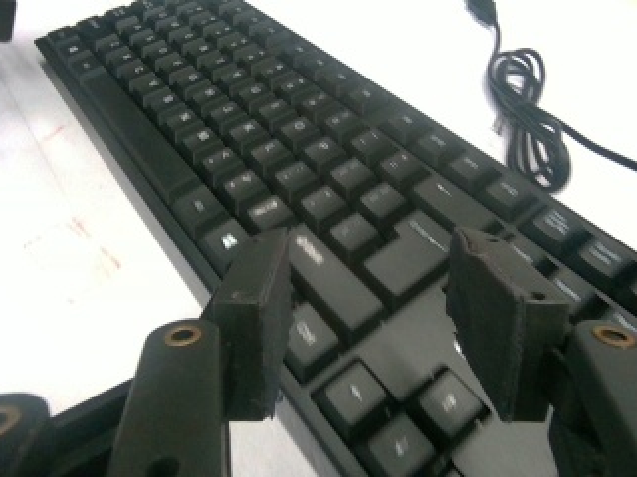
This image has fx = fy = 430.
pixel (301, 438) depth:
13 cm
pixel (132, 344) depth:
16 cm
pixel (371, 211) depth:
17 cm
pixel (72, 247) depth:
19 cm
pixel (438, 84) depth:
25 cm
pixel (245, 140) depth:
20 cm
